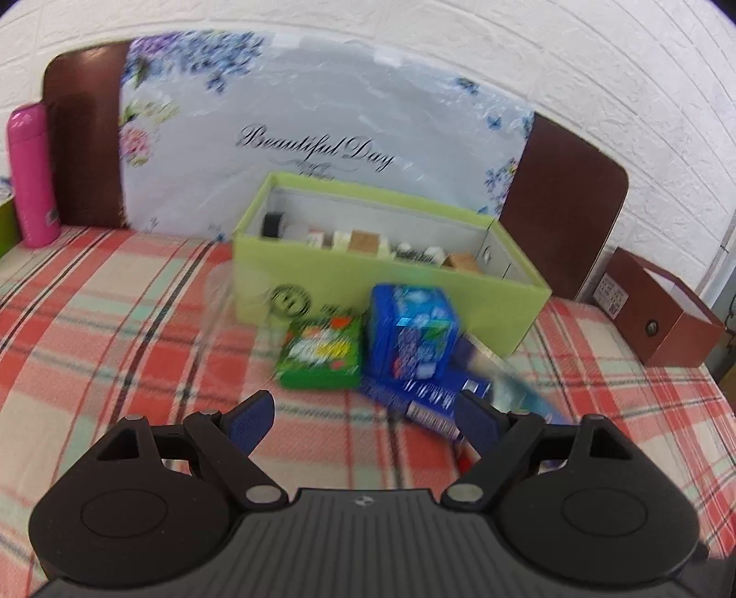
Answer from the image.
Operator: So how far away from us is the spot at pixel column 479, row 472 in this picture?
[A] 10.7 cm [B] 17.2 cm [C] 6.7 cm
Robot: C
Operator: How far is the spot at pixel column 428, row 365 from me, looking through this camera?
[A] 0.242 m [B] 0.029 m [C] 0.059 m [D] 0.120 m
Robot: A
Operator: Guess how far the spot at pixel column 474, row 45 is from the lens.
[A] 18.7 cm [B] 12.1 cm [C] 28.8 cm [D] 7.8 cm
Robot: C
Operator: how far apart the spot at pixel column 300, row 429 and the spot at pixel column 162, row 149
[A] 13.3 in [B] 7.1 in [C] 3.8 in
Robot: A
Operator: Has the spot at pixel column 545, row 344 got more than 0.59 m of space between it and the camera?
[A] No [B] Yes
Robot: A
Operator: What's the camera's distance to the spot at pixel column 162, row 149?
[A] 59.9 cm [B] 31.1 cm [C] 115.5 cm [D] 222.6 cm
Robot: B
